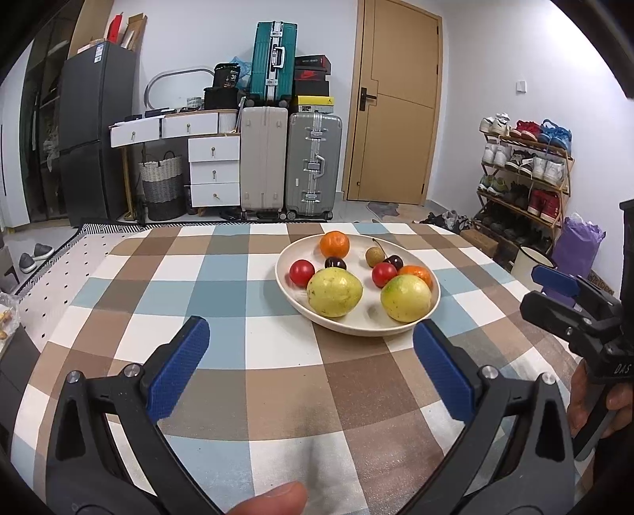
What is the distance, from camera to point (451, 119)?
1806 mm

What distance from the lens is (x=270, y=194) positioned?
1.590m

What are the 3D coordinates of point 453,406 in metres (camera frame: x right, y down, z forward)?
(0.053, 0.058, 0.064)

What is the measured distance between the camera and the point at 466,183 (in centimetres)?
177.7

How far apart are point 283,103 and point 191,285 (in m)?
1.478

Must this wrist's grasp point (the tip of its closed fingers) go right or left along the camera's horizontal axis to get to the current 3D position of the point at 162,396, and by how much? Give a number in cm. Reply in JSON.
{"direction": "left", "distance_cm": 4.8}

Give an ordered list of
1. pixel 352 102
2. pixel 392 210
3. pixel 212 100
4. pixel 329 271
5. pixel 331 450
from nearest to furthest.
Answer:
pixel 331 450 < pixel 329 271 < pixel 212 100 < pixel 352 102 < pixel 392 210

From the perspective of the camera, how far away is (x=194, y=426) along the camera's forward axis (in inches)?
4.85

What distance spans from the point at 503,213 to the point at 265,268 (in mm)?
1728

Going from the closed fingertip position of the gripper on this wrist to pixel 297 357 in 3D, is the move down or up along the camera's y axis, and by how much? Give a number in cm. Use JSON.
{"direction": "down", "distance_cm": 5.9}

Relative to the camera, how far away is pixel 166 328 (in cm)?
20.1

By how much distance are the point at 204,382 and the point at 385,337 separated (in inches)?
6.73

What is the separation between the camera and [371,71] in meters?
1.657

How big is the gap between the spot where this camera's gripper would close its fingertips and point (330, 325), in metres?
0.080

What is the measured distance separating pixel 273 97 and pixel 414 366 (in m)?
1.592

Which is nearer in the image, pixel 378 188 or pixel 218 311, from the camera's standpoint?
pixel 218 311

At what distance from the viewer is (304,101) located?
1.421m

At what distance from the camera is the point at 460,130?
1729 mm

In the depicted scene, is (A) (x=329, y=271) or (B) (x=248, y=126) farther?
(B) (x=248, y=126)

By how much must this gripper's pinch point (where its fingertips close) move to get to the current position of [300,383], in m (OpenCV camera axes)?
(-0.007, 0.072, 0.042)

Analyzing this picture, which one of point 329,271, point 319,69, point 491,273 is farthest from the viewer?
point 319,69

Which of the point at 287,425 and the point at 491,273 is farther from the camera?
the point at 491,273

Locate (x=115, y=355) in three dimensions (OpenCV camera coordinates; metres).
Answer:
(-0.180, 0.100, 0.155)

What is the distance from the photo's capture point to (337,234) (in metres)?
0.330

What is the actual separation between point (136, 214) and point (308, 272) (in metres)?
1.816

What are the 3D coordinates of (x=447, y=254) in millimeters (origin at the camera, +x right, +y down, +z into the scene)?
(250, 11, 395)

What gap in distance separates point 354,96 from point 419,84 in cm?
70.1
